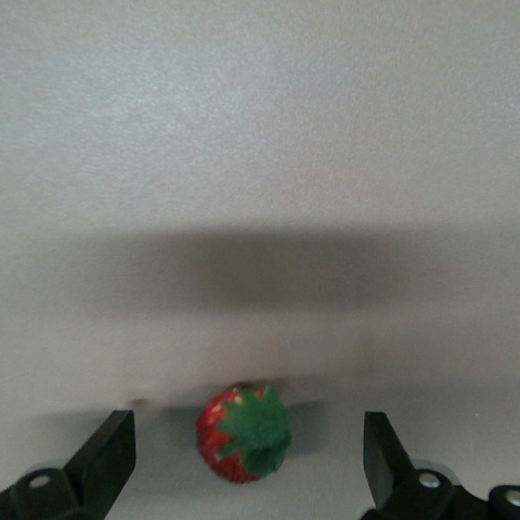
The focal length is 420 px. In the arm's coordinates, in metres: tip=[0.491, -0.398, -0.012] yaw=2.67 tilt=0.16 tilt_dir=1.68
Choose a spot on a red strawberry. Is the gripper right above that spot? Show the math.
Red strawberry: pixel (243, 427)
Going straight down, the gripper lands at: (250, 423)
Gap right in the image: about -0.003 m
Gap up in the image: about 0.010 m
Image right, in the arm's axes = (cos(yaw), sin(yaw)) = (cos(2.67), sin(2.67)) = (-0.891, 0.454)
Image up, in the arm's axes = (-sin(yaw), cos(yaw)) = (-0.454, -0.891)
Move = gap right * image right + gap up * image up = -0.003 * (-0.891, 0.454) + 0.010 * (-0.454, -0.891) = (-0.002, -0.010) m
New position = tip + move = (0.491, -0.398) + (-0.002, -0.010) = (0.489, -0.408) m
Distance to move = sqrt((-0.002)^2 + (-0.010)^2) = 0.010 m
Lined up (within 0.02 m)? 0.010 < 0.02, so yes
